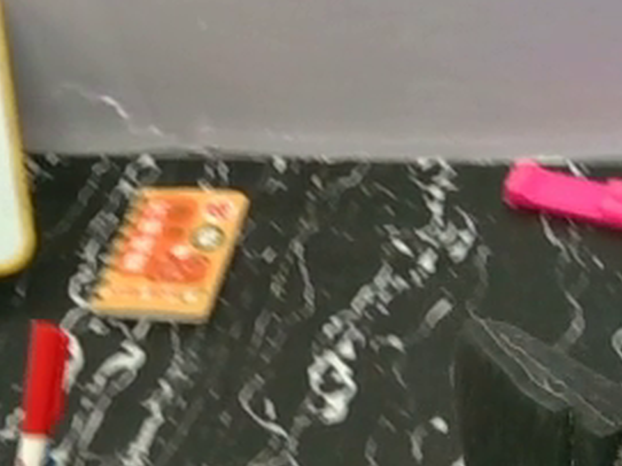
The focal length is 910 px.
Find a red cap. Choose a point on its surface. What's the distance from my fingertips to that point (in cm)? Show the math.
Where the fingertips would meet: at (186, 337), depth ≈ 14.9 cm
Red cap: at (47, 340), depth ≈ 33.0 cm
Ahead = object depth - fingertip depth = 33.0 - 14.9 = 18.1 cm
Right of the fingertips ≈ -6.1 cm
Down from the fingertips ≈ 2.2 cm
Straight-line distance = √(ahead² + right² + down²) = √(18.1² + (-6.1)² + 2.2²) = 19.2 cm
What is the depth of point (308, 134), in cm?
63.0
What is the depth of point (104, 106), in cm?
68.5
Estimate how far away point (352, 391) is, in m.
0.480
